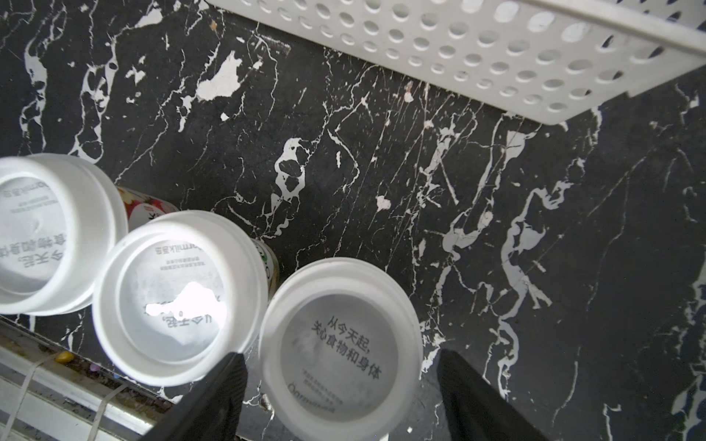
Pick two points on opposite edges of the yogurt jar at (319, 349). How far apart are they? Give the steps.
Actual span ≈ 6.6 cm
Edges: (260, 349), (422, 349)
Apparent span = 422 − 260 = 162 px
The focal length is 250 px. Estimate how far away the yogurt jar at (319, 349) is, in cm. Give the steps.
Distance from the camera = focal length × actual span / apparent span = 250 × 6.6 / 162 = 10.2 cm
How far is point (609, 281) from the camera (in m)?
0.167
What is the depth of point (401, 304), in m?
0.101
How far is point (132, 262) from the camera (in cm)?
10.7
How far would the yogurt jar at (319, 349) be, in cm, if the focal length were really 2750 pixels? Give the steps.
Distance from the camera = focal length × actual span / apparent span = 2750 × 6.6 / 162 = 112.0 cm
